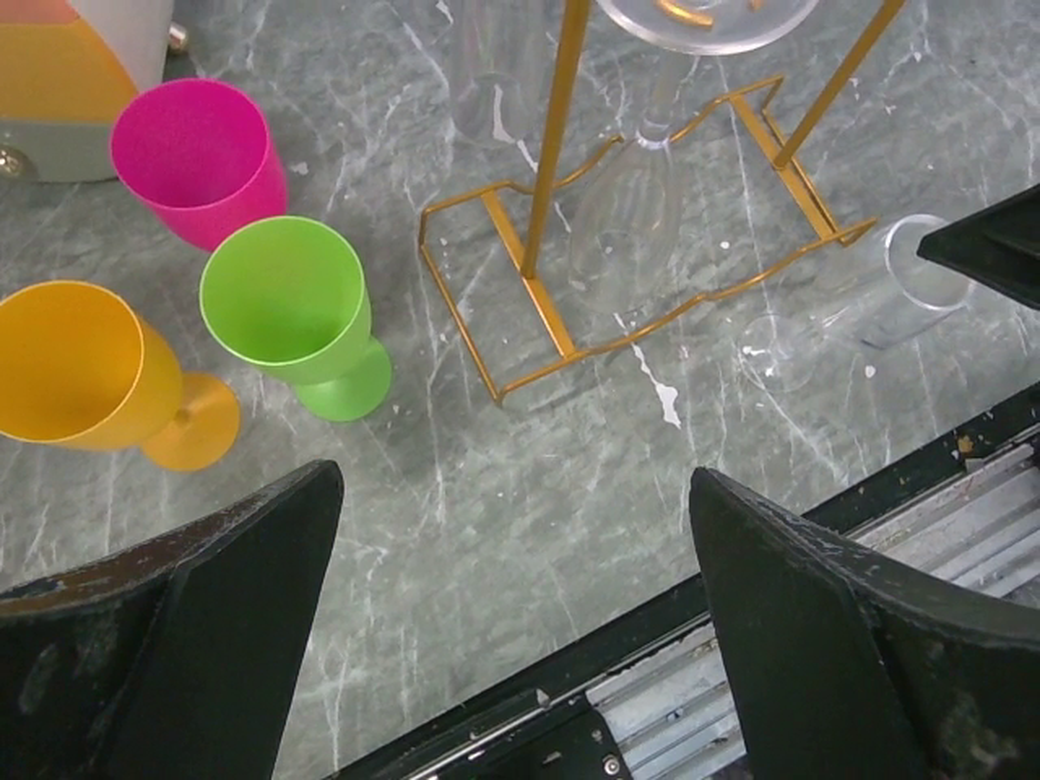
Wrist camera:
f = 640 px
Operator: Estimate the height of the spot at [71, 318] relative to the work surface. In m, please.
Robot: 0.14 m
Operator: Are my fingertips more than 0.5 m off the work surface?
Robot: nope
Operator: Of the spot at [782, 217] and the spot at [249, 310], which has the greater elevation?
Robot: the spot at [249, 310]
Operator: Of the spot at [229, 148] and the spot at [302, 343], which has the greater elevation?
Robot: the spot at [229, 148]
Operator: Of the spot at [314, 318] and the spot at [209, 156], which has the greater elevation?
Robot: the spot at [209, 156]
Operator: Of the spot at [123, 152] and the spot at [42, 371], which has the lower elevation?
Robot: the spot at [42, 371]
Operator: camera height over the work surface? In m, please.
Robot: 0.48 m
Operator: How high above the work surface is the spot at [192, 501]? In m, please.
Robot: 0.00 m
